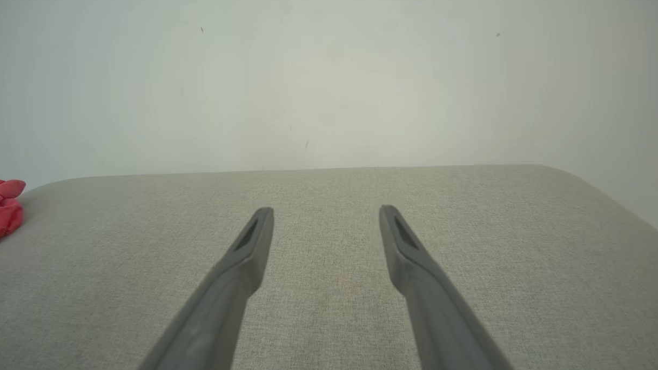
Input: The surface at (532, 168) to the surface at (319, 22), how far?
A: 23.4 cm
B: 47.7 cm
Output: B: 47.7 cm
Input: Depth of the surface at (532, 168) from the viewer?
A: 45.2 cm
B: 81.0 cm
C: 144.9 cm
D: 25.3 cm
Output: A: 45.2 cm
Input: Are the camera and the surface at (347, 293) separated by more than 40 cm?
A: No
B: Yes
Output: A: No
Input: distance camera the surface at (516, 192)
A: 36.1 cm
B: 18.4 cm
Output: A: 36.1 cm
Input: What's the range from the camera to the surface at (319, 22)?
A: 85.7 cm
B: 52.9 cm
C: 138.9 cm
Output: B: 52.9 cm
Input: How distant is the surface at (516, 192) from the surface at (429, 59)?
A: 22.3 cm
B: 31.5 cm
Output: B: 31.5 cm
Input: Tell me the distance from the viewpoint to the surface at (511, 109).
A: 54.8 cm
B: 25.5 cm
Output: A: 54.8 cm
